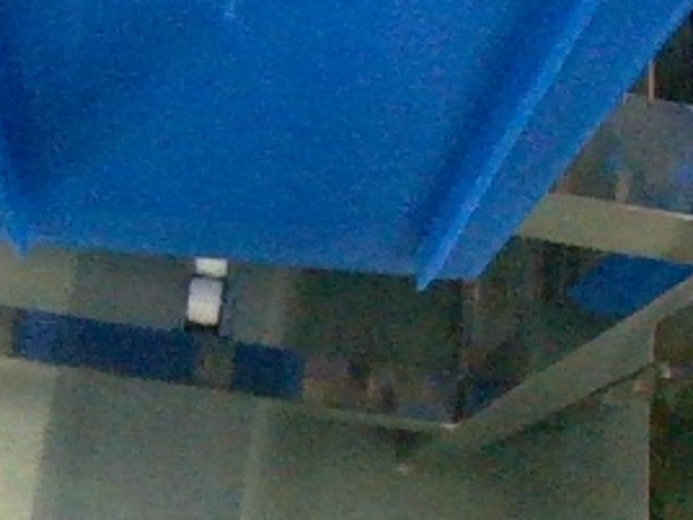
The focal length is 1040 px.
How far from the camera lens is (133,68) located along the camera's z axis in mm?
181

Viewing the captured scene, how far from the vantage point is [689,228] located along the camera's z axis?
313 millimetres

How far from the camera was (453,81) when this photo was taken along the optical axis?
0.183 metres

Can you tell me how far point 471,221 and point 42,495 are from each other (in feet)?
2.405

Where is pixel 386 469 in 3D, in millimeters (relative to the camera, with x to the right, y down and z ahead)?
(36, 187, 909)

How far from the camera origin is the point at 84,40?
0.174 m

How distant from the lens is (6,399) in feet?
2.939

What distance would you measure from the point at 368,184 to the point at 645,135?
0.417 feet

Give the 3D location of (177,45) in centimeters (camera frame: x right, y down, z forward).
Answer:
(-2.8, -3.5, 17.5)

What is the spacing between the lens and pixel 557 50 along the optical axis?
0.546 feet

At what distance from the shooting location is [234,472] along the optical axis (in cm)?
89.5

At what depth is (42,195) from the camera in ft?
0.739

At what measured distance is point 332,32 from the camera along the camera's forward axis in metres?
0.171

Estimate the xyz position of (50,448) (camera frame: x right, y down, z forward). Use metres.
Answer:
(-0.257, 0.164, 0.885)
